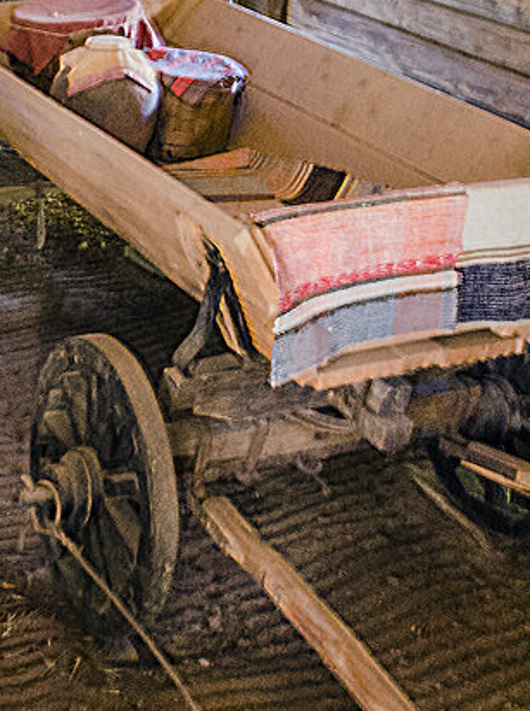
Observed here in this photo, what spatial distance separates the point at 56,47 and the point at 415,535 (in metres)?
2.54

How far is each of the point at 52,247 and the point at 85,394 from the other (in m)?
2.79

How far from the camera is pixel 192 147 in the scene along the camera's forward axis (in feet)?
17.1

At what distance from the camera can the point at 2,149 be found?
568 cm

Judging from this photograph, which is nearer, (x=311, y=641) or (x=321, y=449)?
(x=311, y=641)

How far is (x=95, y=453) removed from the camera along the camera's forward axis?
12.8 ft

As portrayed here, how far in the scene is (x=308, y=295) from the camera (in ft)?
10.8

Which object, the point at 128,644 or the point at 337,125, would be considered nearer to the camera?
the point at 128,644

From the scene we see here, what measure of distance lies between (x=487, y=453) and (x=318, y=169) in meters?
1.43

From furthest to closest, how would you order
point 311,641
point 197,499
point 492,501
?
point 492,501
point 197,499
point 311,641

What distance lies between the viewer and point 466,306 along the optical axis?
3.62 meters

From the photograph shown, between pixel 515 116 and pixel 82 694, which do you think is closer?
pixel 82 694

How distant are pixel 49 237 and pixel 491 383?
3.27m

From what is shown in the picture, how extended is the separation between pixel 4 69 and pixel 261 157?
3.74ft

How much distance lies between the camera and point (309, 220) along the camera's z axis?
322 cm

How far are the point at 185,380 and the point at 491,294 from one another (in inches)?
37.5

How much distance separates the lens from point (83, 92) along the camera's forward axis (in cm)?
480

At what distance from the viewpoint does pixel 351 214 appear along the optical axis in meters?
3.30

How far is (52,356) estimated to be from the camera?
13.4 feet

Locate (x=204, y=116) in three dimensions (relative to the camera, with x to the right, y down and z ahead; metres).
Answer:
(-0.26, -1.01, 5.16)

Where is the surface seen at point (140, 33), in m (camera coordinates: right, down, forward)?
(-0.59, -1.53, 5.80)

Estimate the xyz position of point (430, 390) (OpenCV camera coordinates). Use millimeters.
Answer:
(550, 116, 4094)

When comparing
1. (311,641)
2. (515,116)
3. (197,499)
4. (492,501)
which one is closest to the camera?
(311,641)
